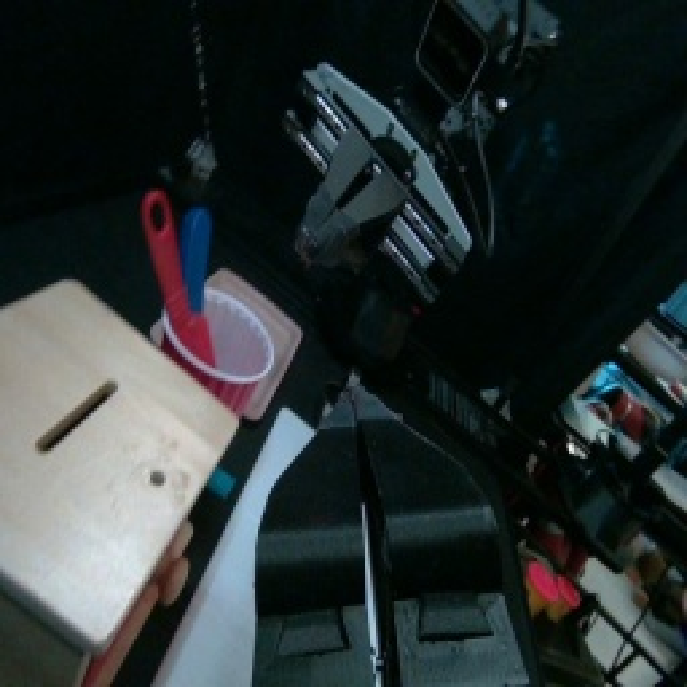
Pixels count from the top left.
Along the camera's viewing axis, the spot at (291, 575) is 2.6 in out.
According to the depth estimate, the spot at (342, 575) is 2.7 in from the camera.
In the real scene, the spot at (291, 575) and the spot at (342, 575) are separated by 0.3 in, point to point.
